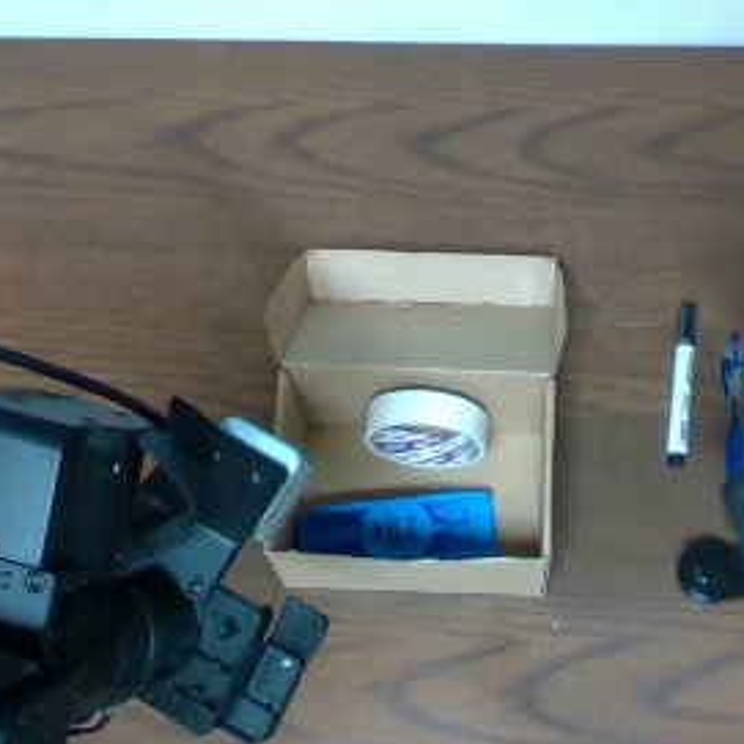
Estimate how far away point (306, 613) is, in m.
0.557
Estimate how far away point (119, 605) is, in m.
0.494
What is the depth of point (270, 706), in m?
0.559
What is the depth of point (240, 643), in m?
0.537
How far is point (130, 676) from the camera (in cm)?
49.7
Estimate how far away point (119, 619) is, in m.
0.489
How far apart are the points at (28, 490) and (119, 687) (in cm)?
10.8
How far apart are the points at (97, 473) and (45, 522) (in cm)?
2.9
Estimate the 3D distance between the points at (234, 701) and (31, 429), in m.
0.180
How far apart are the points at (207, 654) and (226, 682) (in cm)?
1.5
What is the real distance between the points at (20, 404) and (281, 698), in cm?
18.4
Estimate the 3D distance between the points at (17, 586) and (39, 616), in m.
0.013
